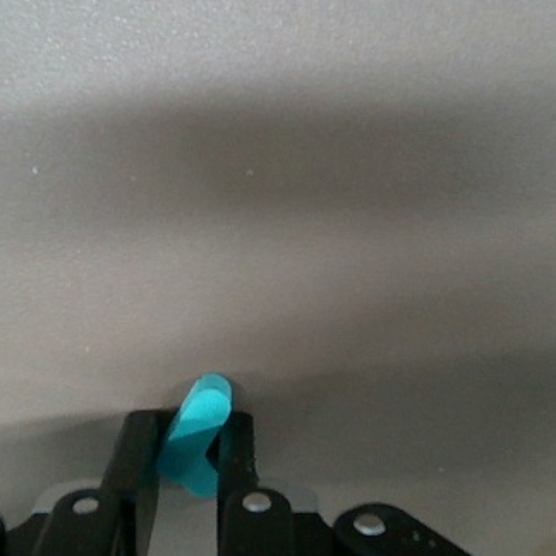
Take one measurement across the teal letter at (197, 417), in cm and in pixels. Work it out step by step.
Physical size ≈ 2.7 cm
Opposite edges: (185, 487), (206, 374)
Size in the image = √((206 − 185)² + (487 − 374)²) = 115 px
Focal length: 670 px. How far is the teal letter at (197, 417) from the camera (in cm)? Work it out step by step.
Depth = focal length × physical size / size in the image = 670 × 2.7 / 115 = 15.7 cm
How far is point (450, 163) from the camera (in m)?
0.144
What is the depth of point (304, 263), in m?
0.149
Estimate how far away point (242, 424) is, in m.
0.152
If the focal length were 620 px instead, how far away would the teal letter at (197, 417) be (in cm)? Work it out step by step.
Depth = focal length × physical size / size in the image = 620 × 2.7 / 115 = 14.6 cm
